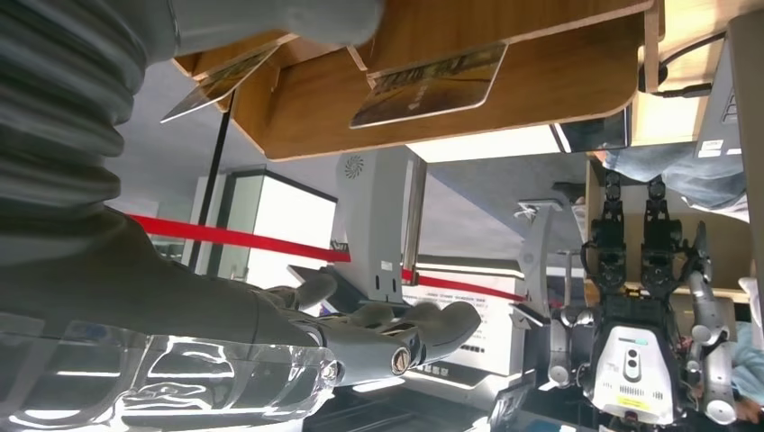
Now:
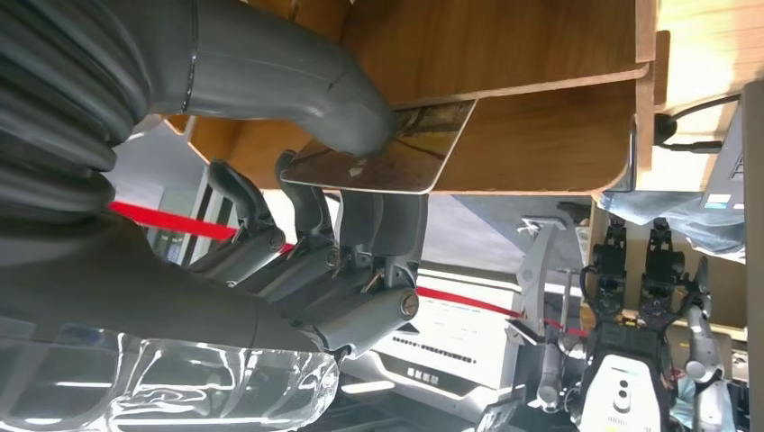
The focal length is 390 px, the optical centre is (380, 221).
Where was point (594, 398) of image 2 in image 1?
[604, 370]
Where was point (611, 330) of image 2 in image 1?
[616, 302]
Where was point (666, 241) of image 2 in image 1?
[662, 211]
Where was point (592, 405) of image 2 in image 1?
[603, 377]
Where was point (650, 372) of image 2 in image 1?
[657, 339]
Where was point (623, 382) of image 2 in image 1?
[632, 352]
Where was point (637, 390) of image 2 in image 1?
[646, 358]
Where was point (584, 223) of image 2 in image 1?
[580, 201]
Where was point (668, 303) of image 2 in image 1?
[669, 271]
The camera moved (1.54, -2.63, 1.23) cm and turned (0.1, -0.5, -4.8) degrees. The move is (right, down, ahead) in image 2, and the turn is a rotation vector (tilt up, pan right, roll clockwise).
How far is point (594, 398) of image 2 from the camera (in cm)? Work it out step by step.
Same point in image 1: (604, 370)
Lens distortion: small
Without the rotation = (604, 370) rotated by (-0.1, 0.5, 4.8) degrees = (595, 390)
Shift in y = 390 - 398 = -8 px, too small to triangulate
Depth by eye ≈ 158.8 cm
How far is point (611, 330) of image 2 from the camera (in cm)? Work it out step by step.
Same point in image 1: (616, 302)
Lens distortion: small
Without the rotation = (616, 302) rotated by (-0.1, 0.5, 4.8) degrees = (613, 323)
Shift in y = 323 - 330 = -7 px, too small to triangulate
Depth by eye ≈ 163.6 cm
